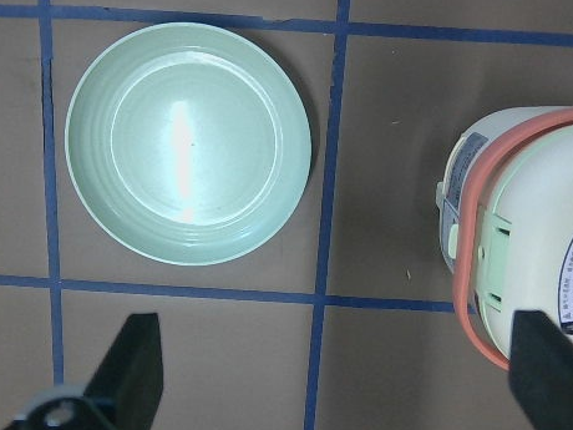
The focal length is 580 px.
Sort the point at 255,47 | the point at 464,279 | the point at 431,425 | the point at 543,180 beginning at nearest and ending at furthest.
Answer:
the point at 543,180 → the point at 464,279 → the point at 255,47 → the point at 431,425

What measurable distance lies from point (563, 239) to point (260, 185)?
255 mm

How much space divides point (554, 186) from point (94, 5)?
375 mm

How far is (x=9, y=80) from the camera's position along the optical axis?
481 mm

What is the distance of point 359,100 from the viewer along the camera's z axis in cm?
47.7

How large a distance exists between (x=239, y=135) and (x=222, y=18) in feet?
0.32

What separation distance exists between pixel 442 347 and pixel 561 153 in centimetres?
26.5

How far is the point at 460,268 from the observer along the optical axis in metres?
0.36

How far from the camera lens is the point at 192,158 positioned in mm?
490

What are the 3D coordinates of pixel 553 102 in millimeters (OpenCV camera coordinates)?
(222, -93, 473)

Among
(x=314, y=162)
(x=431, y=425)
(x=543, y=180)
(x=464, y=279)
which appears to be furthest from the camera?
(x=431, y=425)

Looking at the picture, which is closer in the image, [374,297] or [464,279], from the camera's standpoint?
[464,279]

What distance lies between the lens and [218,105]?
1.571 ft

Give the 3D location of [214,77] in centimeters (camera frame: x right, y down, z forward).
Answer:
(-6.0, -11.4, 47.4)

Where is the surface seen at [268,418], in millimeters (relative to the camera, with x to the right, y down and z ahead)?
(-17, 188, 546)

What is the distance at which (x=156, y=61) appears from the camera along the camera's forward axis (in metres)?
0.47

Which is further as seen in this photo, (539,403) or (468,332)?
(468,332)

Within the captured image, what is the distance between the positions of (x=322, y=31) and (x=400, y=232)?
7.21 inches

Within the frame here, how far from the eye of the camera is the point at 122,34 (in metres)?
0.47

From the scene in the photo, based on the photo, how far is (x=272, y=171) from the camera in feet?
1.61

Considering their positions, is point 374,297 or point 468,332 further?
point 374,297

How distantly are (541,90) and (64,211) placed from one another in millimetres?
419

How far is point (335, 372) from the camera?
21.02 inches
